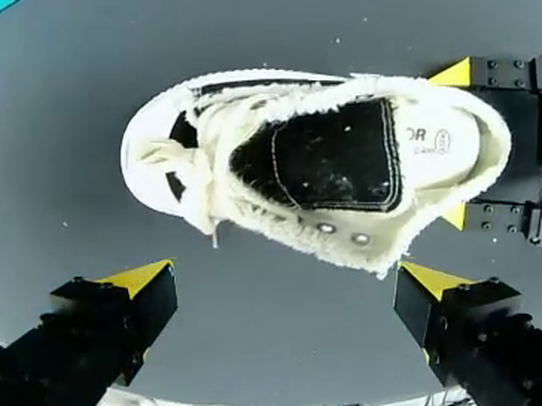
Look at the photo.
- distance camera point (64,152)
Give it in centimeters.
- 24.3 centimeters
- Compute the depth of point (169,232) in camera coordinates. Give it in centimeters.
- 25.0 centimeters
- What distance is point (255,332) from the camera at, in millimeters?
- 267 millimeters
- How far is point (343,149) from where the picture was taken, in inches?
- 5.5 inches
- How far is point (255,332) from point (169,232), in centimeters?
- 11.6 centimeters
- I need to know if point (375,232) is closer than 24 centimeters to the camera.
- yep
